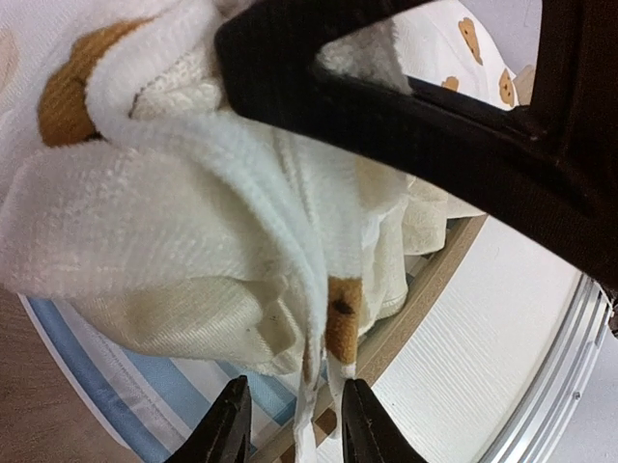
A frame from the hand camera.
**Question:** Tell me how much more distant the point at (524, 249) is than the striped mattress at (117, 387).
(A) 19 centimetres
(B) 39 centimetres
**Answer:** A

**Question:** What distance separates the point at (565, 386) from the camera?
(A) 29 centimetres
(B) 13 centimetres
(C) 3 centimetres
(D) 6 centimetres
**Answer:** A

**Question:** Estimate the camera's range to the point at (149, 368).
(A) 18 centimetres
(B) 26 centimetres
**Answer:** A

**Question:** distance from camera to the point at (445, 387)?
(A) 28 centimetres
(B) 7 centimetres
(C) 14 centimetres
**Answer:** A

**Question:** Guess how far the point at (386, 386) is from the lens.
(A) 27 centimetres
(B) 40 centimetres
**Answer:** A

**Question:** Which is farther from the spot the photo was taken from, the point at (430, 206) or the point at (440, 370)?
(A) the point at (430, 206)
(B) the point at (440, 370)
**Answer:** B

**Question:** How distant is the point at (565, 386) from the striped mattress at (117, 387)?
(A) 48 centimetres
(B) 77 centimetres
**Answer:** A

